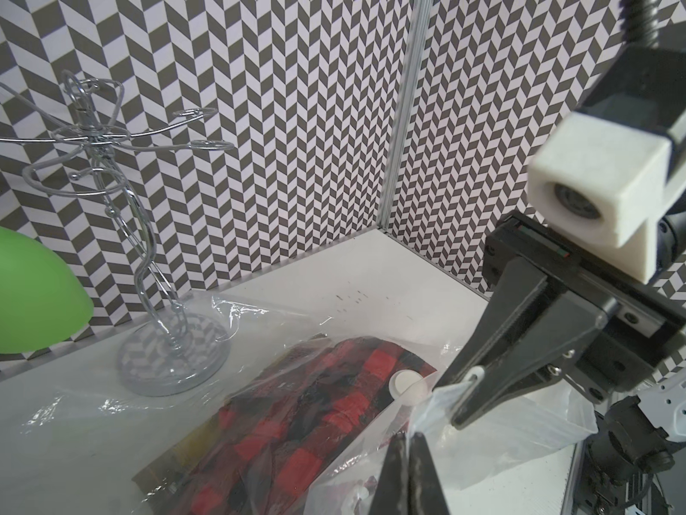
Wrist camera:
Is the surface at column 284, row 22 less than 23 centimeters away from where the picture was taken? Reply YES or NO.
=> NO
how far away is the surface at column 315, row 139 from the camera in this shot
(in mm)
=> approximately 650 millimeters
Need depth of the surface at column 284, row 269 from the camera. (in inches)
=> approximately 28.5 inches
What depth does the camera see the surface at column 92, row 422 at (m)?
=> approximately 0.431 meters
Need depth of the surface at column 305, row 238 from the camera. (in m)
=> approximately 0.775 meters
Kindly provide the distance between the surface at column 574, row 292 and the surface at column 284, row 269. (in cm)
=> approximately 65.0 centimeters
